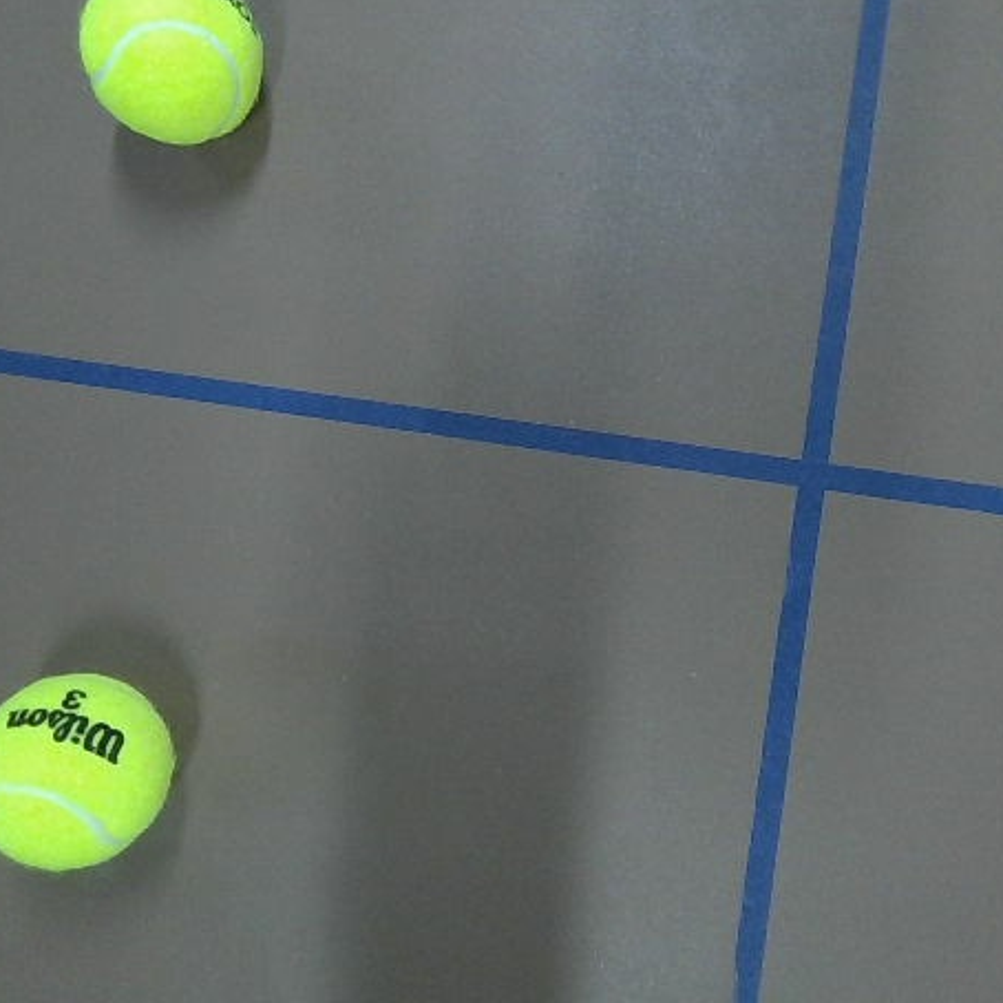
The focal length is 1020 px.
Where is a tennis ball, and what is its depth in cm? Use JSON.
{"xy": [71, 758], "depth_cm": 34.8}
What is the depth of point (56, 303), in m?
0.431
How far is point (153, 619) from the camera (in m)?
0.413
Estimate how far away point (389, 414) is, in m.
0.411
